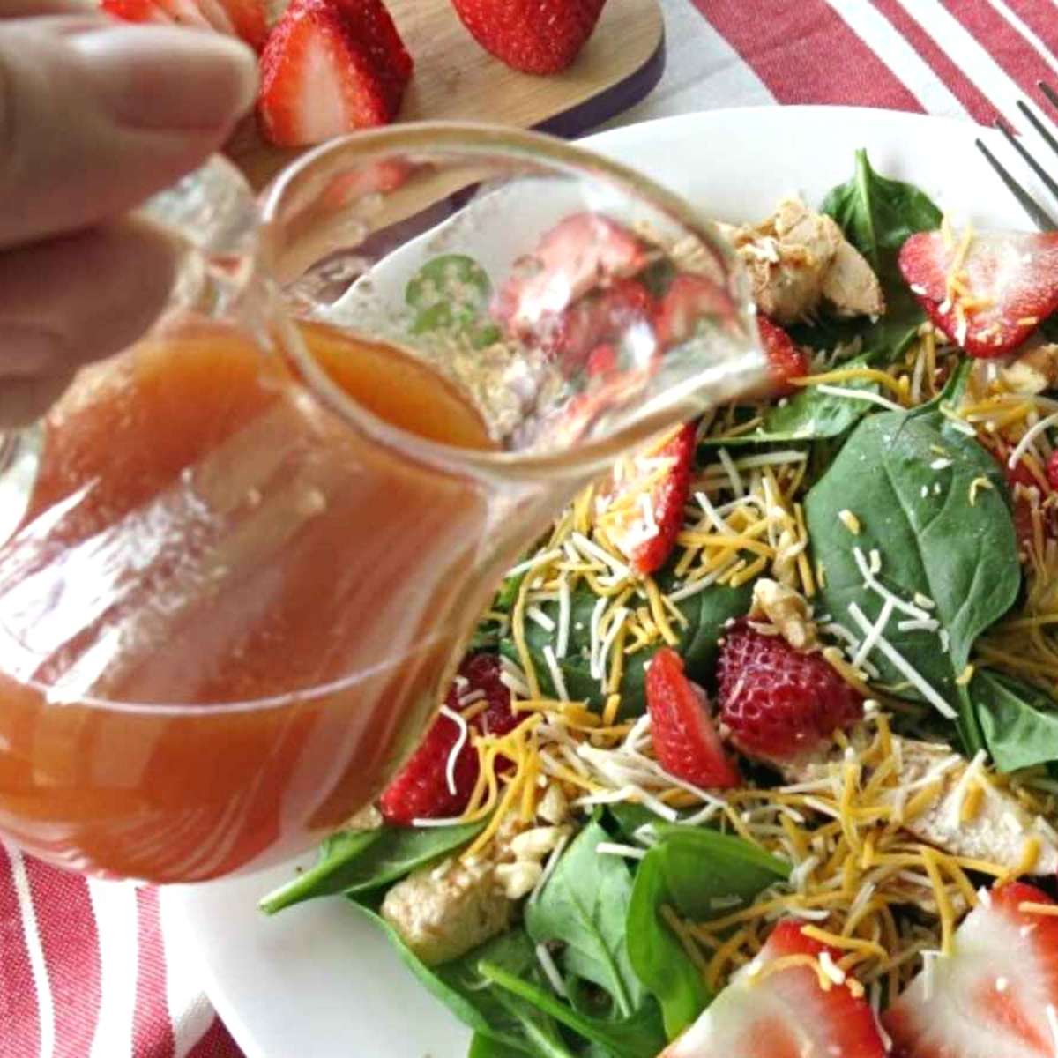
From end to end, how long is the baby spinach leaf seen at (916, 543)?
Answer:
It's about 6.0 cm long.
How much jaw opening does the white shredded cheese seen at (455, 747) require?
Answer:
It's about 0.2 cm across.
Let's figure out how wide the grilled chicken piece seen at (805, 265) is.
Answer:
roughly 2.2 cm
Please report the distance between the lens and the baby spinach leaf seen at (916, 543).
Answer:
43.7 cm from the camera.
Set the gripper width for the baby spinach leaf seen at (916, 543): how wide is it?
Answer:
That'd be about 3.3 cm.
